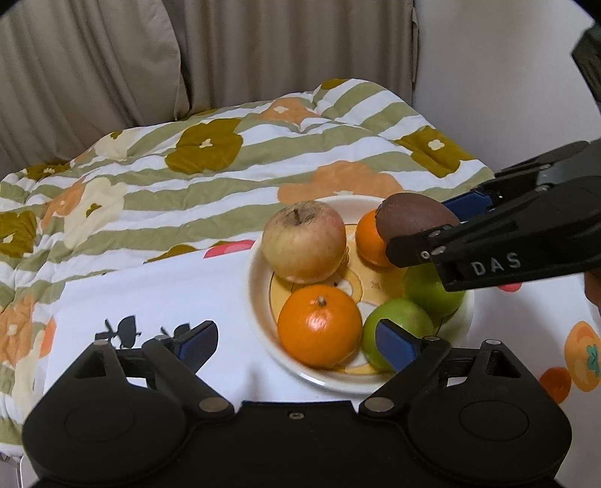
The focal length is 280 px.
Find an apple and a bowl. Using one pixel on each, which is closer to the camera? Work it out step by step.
Apple: at (303, 243), depth ≈ 21.4 cm
Bowl: at (370, 285), depth ≈ 25.2 cm
Compare the depths: 21.4 < 25.2
Answer: apple
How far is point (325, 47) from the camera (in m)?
0.957
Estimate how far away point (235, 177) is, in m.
0.698
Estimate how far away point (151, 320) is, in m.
0.249
